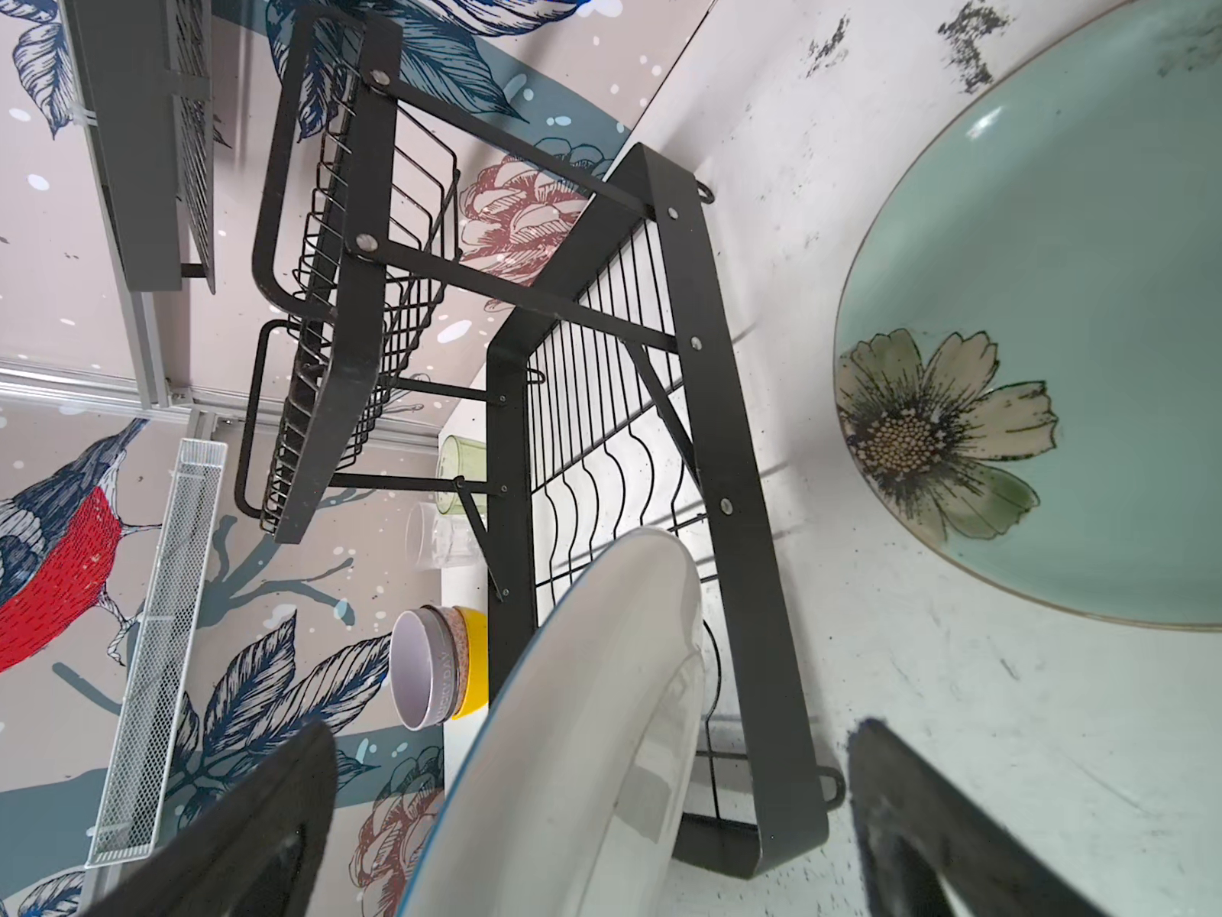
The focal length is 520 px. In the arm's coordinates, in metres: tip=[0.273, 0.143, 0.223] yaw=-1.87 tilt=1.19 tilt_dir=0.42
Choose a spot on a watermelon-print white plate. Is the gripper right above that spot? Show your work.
Watermelon-print white plate: at (577, 714)
Where the gripper would land: (1052, 678)
Gap right in the image: about -0.019 m
Gap up in the image: about 0.001 m
Image right, in the arm's axes = (cos(yaw), sin(yaw)) = (cos(-1.87), sin(-1.87)) = (-0.295, -0.956)
Image up, in the arm's axes = (-sin(yaw), cos(yaw)) = (0.956, -0.295)
Move = gap right * image right + gap up * image up = -0.019 * (-0.295, -0.956) + 0.001 * (0.956, -0.295) = (0.007, 0.018) m
New position = tip + move = (0.273, 0.143) + (0.007, 0.018) = (0.280, 0.161) m
Distance to move = sqrt(0.007^2 + 0.018^2) = 0.019 m
Lined up (within 0.02 m)? 0.019 < 0.02, so yes
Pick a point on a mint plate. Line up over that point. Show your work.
Mint plate: at (1133, 316)
Where the gripper would land: (1052, 678)
Gap right in the image: about 0.054 m
Gap up in the image: about 0.118 m
Image right, in the arm's axes = (cos(yaw), sin(yaw)) = (cos(-1.87), sin(-1.87)) = (-0.295, -0.956)
Image up, in the arm's axes = (-sin(yaw), cos(yaw)) = (0.956, -0.295)
Move = gap right * image right + gap up * image up = 0.054 * (-0.295, -0.956) + 0.118 * (0.956, -0.295) = (0.097, -0.086) m
New position = tip + move = (0.273, 0.143) + (0.097, -0.086) = (0.370, 0.057) m
Distance to move = sqrt(0.097^2 + (-0.086)^2) = 0.130 m
Lined up to begin with (within 0.02 m)? 0.130 >= 0.02, so no
